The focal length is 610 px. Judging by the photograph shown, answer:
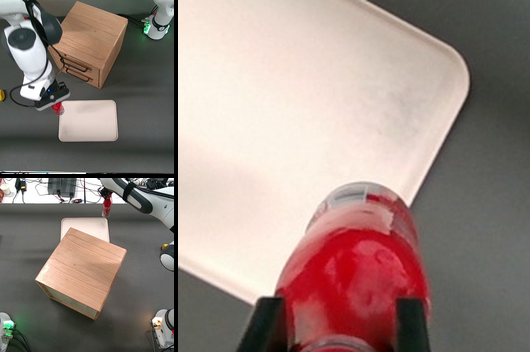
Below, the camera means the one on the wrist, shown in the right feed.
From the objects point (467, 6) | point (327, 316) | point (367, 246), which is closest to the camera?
point (327, 316)

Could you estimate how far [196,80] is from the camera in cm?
50.6

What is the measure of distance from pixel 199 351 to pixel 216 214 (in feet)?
0.374

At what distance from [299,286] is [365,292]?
0.020 m

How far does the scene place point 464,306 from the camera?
0.533 metres

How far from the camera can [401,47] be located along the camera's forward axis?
51.4 cm

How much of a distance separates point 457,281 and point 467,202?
0.224ft

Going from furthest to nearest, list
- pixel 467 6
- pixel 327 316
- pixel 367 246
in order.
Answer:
pixel 467 6 → pixel 367 246 → pixel 327 316

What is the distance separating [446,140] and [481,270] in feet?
0.380

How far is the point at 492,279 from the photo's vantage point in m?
0.533

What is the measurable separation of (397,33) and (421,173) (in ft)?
0.396

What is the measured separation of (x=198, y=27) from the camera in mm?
504

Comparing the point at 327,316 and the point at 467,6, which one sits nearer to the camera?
the point at 327,316

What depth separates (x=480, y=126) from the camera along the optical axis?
1.717ft

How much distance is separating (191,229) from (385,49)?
0.723 feet

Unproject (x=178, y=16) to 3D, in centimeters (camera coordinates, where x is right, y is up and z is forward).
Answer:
(-14.6, 13.3, 50.2)

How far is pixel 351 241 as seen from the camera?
7.28 inches

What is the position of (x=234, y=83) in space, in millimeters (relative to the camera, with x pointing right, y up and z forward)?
(-100, 78, 508)

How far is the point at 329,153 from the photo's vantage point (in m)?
0.517

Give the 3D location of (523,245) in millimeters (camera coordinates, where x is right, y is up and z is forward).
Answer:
(146, -59, 532)

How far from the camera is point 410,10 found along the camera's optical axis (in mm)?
513

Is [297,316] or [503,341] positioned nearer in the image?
[297,316]
